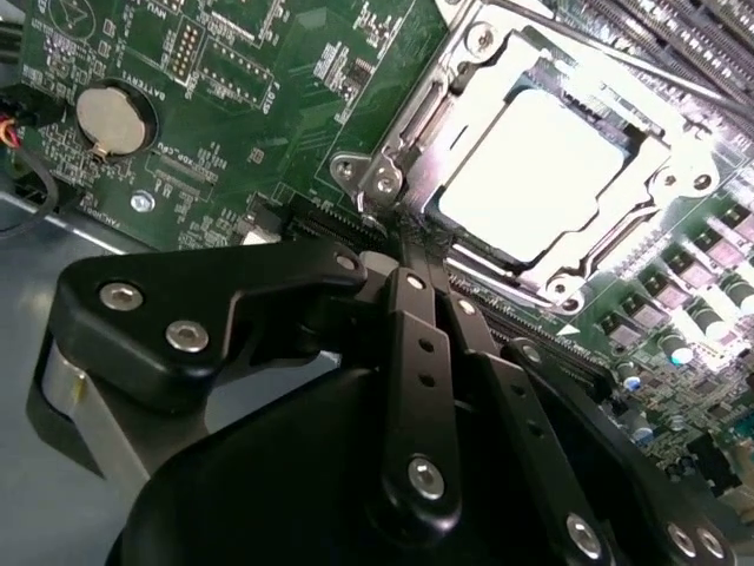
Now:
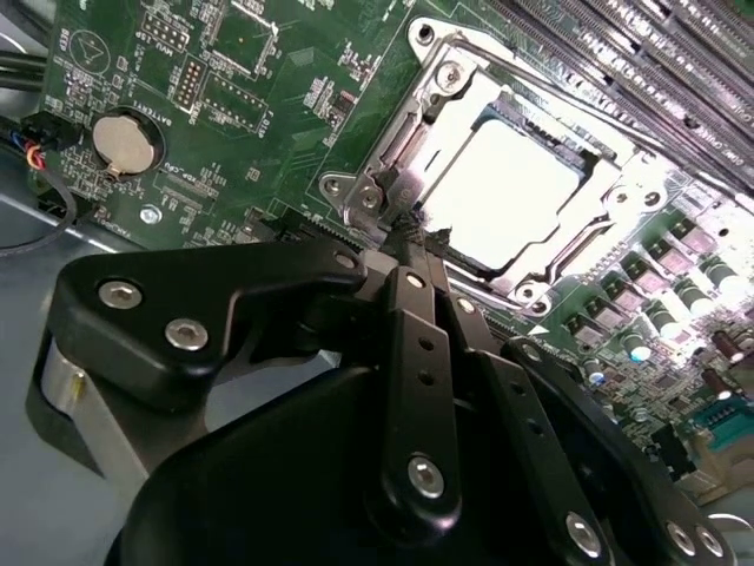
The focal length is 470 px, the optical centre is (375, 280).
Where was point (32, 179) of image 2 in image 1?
[9, 162]
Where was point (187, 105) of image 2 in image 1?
[183, 76]
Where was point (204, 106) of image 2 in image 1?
[202, 77]
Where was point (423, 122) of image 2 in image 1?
[449, 93]
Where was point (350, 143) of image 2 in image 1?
[365, 119]
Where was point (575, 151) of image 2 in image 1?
[618, 127]
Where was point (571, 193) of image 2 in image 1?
[614, 176]
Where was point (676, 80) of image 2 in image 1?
[740, 43]
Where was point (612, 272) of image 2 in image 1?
[651, 266]
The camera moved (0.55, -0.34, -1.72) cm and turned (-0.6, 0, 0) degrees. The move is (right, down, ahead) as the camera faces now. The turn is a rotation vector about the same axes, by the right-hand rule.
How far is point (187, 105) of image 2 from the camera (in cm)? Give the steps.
In image 1: (183, 76)
Lens distortion: small
Corrected for the turn = (183, 76) rotated by (0.6, 0, 0) degrees = (182, 70)
Shift in y = 70 - 105 = -35 px
Pixels from centre = 70 - 280 = -210 px
Depth = (focal length × move down - pixels from centre × move ahead) / shift = (470 × (-0.34) - (-210) × (-1.72)) / (-35) = (-159.8 - 361.2) / (-35) = -521 / (-35) = 14.9 cm
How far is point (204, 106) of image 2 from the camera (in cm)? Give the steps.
In image 1: (202, 77)
Lens distortion: small
Corrected for the turn = (202, 77) rotated by (0.6, 0, 0) degrees = (201, 71)
Shift in y = 71 - 106 = -35 px
Pixels from centre = 71 - 280 = -209 px
Depth = (focal length × move down - pixels from centre × move ahead) / shift = (470 × (-0.34) - (-209) × (-1.72)) / (-35) = (-159.8 - 359.48) / (-35) = -519.28 / (-35) = 14.8 cm
